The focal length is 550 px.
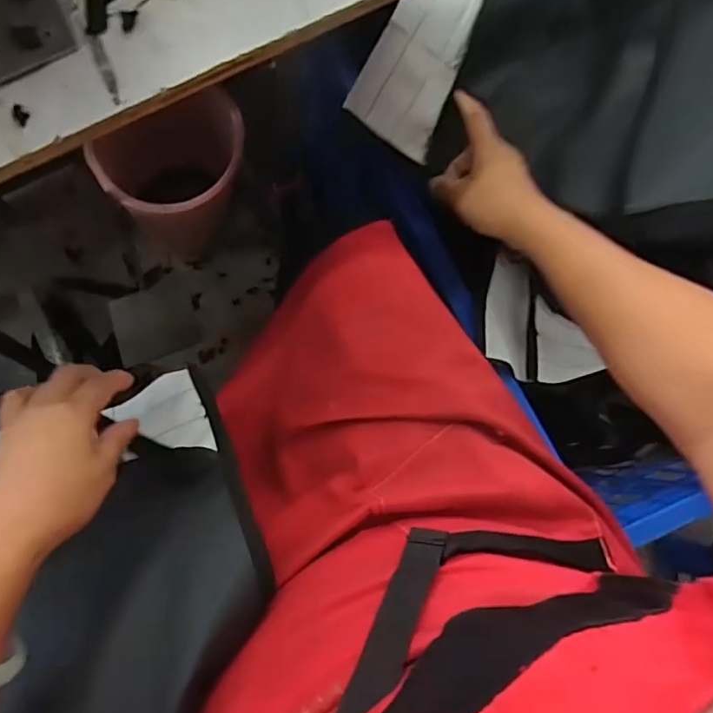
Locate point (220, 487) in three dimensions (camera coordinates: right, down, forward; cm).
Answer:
(-9.8, 9.5, 37.3)

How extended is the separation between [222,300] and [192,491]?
2.283 feet

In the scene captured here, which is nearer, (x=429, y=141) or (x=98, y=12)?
(x=98, y=12)

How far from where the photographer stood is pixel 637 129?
1.707ft

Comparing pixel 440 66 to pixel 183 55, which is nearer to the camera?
pixel 183 55

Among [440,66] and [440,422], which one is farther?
[440,66]

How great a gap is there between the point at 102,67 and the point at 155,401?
0.24 m

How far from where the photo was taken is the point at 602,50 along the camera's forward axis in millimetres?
569

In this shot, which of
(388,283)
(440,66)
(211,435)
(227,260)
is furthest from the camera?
(227,260)

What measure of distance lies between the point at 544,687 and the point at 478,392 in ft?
0.88

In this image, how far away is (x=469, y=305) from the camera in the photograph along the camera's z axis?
627 millimetres

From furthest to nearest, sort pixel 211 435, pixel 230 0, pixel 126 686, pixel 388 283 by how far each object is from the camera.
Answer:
pixel 388 283, pixel 211 435, pixel 230 0, pixel 126 686

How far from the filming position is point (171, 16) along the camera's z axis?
0.34m

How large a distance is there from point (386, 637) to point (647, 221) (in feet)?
1.73

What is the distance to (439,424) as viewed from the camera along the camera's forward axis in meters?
0.45

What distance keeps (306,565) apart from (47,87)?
342 mm

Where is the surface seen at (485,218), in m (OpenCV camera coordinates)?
(0.105, -0.113, 0.516)

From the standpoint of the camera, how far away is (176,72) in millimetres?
335

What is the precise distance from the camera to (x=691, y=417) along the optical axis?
1.238 ft

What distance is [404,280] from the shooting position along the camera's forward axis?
50.6cm

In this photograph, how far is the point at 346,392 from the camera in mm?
475

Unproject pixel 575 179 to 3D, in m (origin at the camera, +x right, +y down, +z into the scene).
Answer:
(0.181, -0.146, 0.534)

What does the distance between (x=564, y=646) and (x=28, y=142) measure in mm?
373
